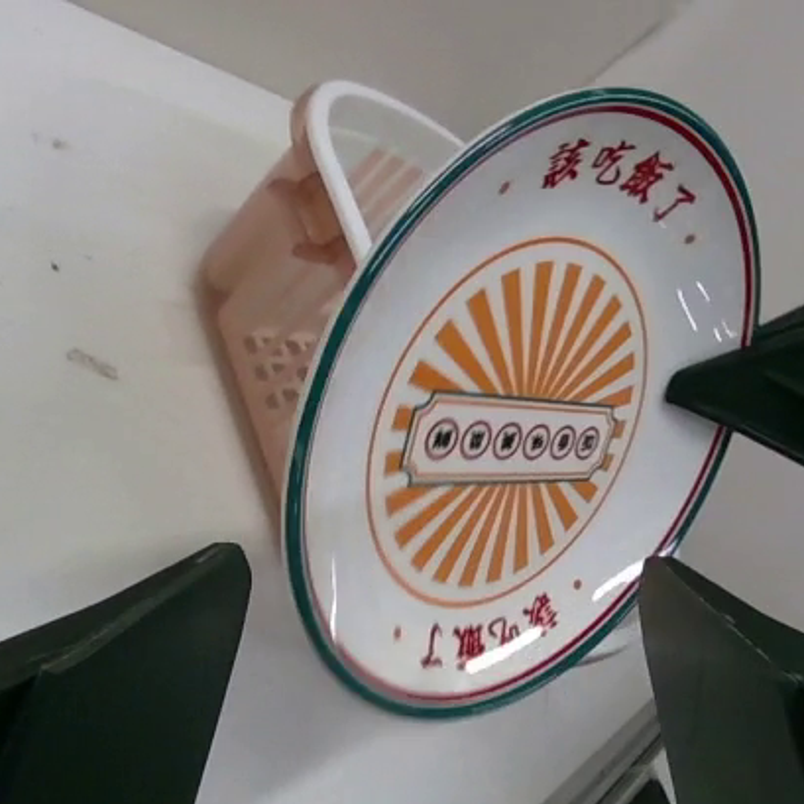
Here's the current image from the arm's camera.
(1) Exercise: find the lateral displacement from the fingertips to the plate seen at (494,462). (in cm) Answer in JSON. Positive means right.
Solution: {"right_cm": 1.3}
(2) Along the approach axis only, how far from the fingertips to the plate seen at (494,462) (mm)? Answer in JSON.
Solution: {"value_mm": 69}
